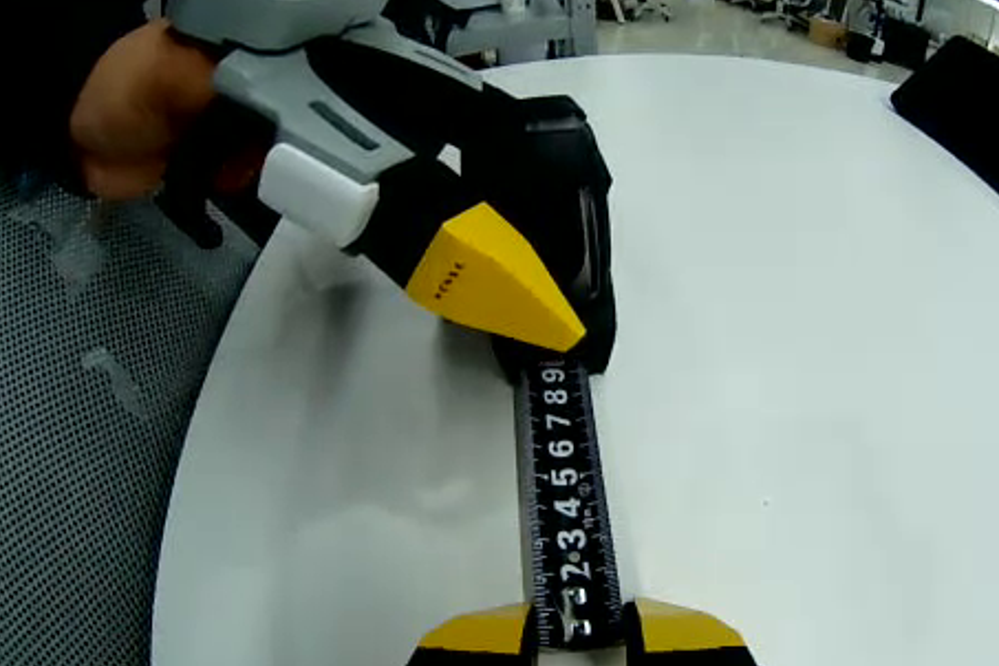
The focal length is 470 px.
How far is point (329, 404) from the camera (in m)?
0.173
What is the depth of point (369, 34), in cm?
13.1
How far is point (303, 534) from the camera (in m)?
0.141
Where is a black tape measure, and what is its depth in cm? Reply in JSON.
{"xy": [576, 594], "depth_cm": 11.5}
